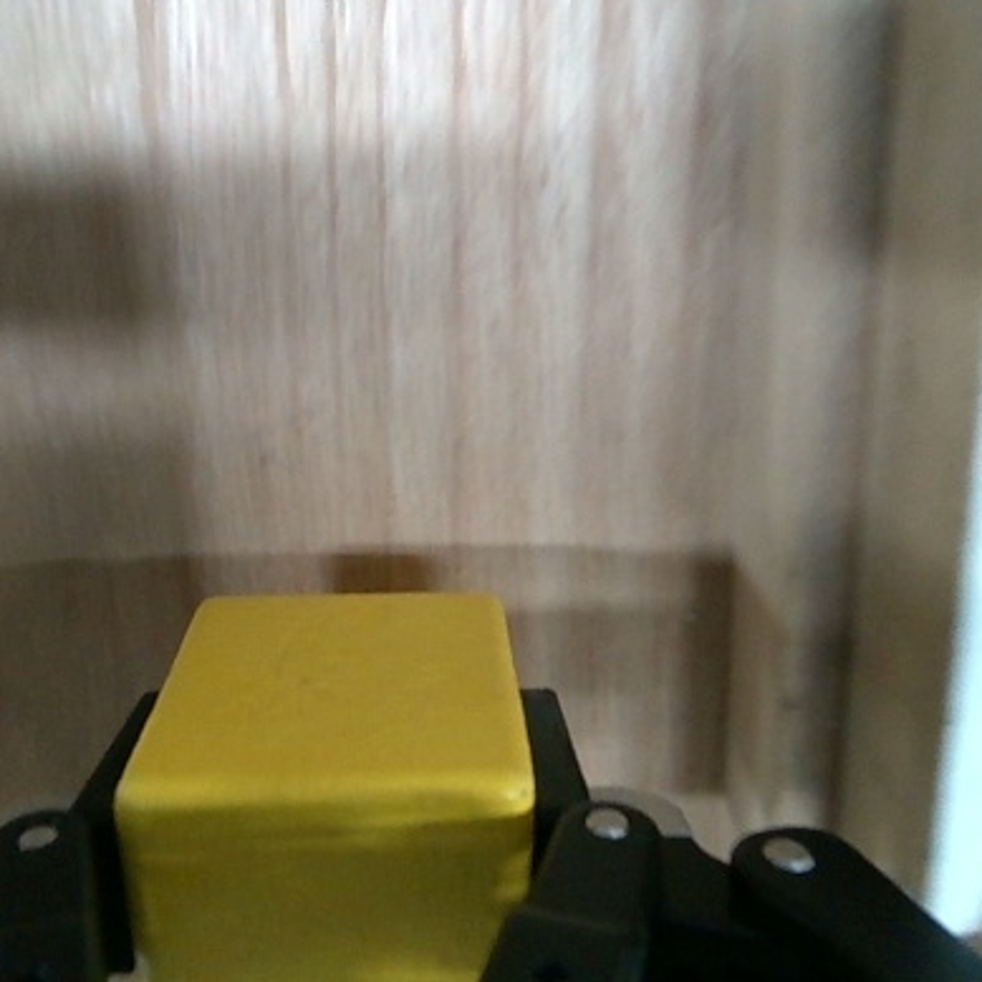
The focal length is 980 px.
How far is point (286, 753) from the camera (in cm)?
11.4
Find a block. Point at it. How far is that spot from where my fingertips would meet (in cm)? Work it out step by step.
Where the fingertips would meet: at (348, 735), depth: about 16.4 cm
Block: at (334, 745), depth: about 11.4 cm
Forward = object depth - fingertip depth = 11.4 - 16.4 = -5.0 cm
Right of the fingertips: about 0.2 cm
Down from the fingertips: about -1.7 cm
Straight-line distance = sqrt(forward^2 + right^2 + down^2) = sqrt((-5.0)^2 + 0.2^2 + (-1.7)^2) = 5.3 cm
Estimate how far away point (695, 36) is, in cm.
14.7
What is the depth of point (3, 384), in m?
0.180
